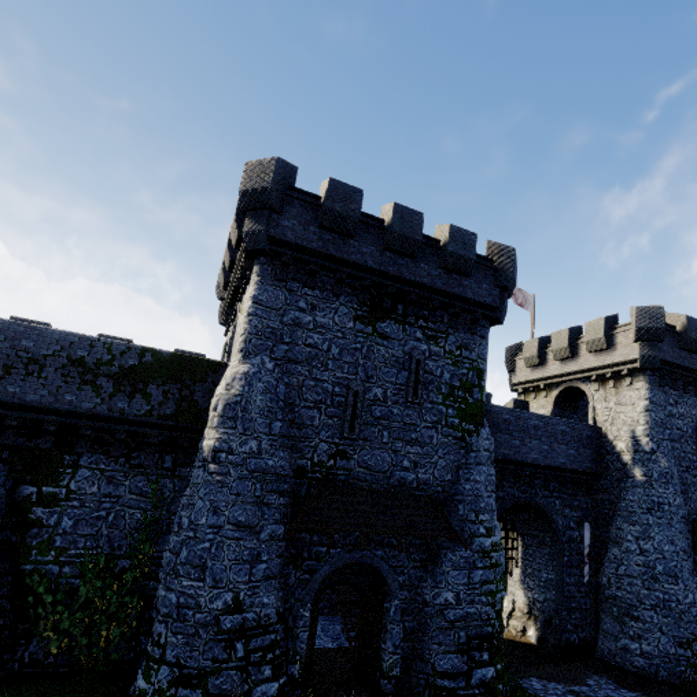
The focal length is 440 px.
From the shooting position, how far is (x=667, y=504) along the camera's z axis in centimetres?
1935

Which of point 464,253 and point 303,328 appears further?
point 464,253

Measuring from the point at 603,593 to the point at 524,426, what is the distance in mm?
9208

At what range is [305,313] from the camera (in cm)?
1561

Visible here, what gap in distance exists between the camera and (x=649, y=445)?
20526 millimetres

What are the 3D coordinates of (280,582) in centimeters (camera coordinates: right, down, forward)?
(-202, 711, 1326)

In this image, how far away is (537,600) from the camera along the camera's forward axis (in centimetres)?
2172

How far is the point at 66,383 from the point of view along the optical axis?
1506 cm

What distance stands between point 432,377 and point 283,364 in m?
5.81

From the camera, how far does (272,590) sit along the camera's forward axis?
12814mm

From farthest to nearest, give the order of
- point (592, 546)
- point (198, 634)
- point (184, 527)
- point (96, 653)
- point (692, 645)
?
point (592, 546), point (692, 645), point (96, 653), point (184, 527), point (198, 634)

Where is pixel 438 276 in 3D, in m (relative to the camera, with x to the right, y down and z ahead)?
(3.63, -2.86, 17.35)

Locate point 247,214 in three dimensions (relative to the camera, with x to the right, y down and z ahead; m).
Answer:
(-3.37, -4.56, 15.60)

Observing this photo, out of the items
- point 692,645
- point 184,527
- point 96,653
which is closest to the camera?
point 184,527

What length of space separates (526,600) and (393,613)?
12.4 meters

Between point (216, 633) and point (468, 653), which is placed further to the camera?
point (468, 653)

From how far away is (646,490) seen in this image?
19928 millimetres

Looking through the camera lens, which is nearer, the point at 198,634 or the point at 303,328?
the point at 198,634

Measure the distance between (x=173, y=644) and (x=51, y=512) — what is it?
6.19 m

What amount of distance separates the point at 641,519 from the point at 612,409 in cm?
583

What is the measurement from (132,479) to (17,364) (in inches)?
199

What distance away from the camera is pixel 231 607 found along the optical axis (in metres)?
11.9

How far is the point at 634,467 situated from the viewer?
68.2 feet
